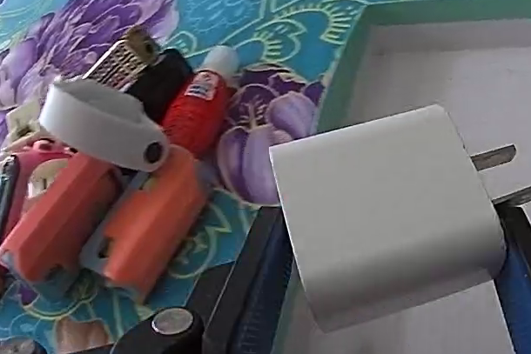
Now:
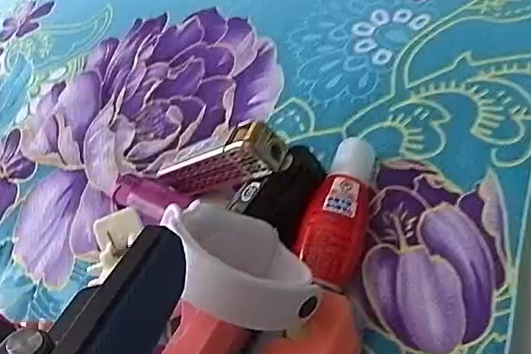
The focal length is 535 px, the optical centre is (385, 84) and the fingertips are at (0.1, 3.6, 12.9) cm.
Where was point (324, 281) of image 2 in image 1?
[178, 146]
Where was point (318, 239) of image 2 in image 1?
[178, 116]
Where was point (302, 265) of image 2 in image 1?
[157, 127]
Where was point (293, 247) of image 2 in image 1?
[158, 121]
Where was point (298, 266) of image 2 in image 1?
[152, 126]
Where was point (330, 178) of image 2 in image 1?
[195, 73]
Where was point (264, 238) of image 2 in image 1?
[129, 106]
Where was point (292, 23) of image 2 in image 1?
out of view
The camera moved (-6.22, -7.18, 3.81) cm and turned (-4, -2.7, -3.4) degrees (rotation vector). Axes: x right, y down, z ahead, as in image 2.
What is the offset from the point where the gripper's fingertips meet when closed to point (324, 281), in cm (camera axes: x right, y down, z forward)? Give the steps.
Match in image 1: (178, 146)
Lens distortion: significant, but it mostly cancels in the depth
With the camera's turn undone = (178, 146) rotated by (4, 2.7, 3.4) degrees = (205, 96)
Shift in y = 96 - 281 = -185 px
Pixels from centre = 96 - 84 = 12 px
Depth = (focal length * move down - pixels from centre * move ahead) / shift = (535 * (-7.18) - 12 * 3.81) / (-185) = (-3841.3 - 45.72) / (-185) = -3887.02 / (-185) = 21.0 cm
Right of the camera: about -2.6 cm
Down from the camera: about 8.2 cm
Offset = (right, down, depth) - fingertips = (-2.6, 8.2, 21.0) - (0.1, 3.6, 12.9) = (-2.7, 4.6, 8.1) cm
Between the fingers? no
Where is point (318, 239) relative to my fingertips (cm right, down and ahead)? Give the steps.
Match in image 1: (178, 116)
Lens distortion: significant, but it mostly cancels in the depth
With the camera's turn undone = (178, 116) rotated by (4, 2.7, 3.4) degrees = (206, 67)
Shift in y = 67 - 239 = -172 px
Pixels from centre = 67 - 84 = -17 px
Depth = (focal length * move down - pixels from centre * move ahead) / shift = (535 * (-7.18) - (-17) * 3.81) / (-172) = (-3841.3 - (-64.77)) / (-172) = -3776.53 / (-172) = 22.0 cm
Right of the camera: about -2.9 cm
Down from the camera: about 6.6 cm
Offset = (right, down, depth) - fingertips = (-2.9, 6.6, 22.0) - (0.1, 3.6, 12.9) = (-3.0, 3.0, 9.1) cm
Between the fingers? no
